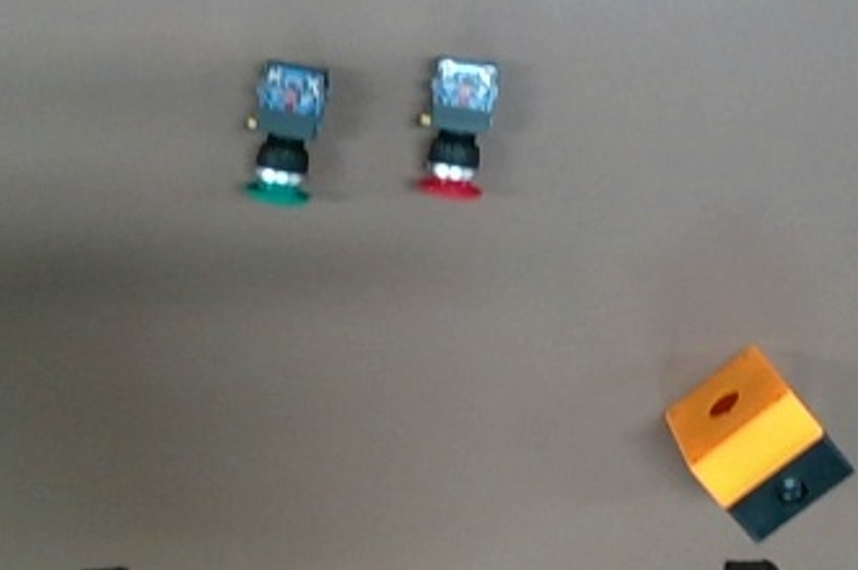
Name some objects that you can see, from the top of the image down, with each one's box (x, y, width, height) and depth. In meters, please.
1. small toy figurine: [420, 57, 78, 143], 0.566 m
2. small toy figurine: [246, 62, 83, 143], 0.561 m
3. orange and black block: [666, 347, 187, 195], 0.567 m

